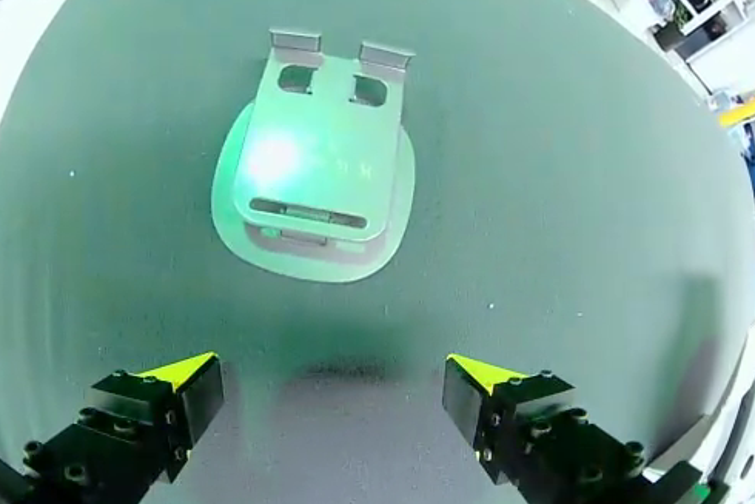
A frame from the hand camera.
### What's the grasp width for the metal phone stand?
a. 0.08 m
b. 0.02 m
c. 0.04 m
d. 0.01 m
a

### From this vantage point, how far off is the metal phone stand?
a. 0.11 m
b. 0.06 m
a

